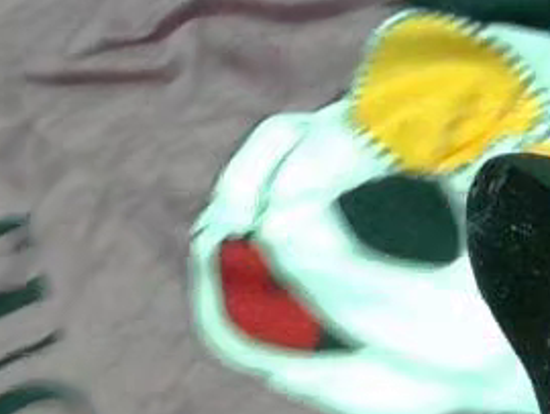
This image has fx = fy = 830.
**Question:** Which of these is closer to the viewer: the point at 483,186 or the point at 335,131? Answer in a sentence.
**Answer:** Between the point at 483,186 and the point at 335,131, the one that comes first in depth is the point at 483,186.

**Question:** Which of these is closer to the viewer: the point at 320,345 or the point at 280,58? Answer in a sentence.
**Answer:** Between the point at 320,345 and the point at 280,58, the one that comes first in depth is the point at 320,345.

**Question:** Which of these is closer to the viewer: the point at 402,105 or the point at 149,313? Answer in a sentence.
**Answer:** Between the point at 402,105 and the point at 149,313, the one that comes first in depth is the point at 149,313.

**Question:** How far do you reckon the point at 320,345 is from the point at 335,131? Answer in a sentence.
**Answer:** The straight-line distance between the point at 320,345 and the point at 335,131 is 100 mm.

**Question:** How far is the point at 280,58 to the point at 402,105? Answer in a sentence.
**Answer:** The direct distance between the point at 280,58 and the point at 402,105 works out to 76 mm.

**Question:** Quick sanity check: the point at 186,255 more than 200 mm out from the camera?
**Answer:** yep

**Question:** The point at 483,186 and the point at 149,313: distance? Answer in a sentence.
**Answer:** The 3D distance between the point at 483,186 and the point at 149,313 comes to 195 mm.

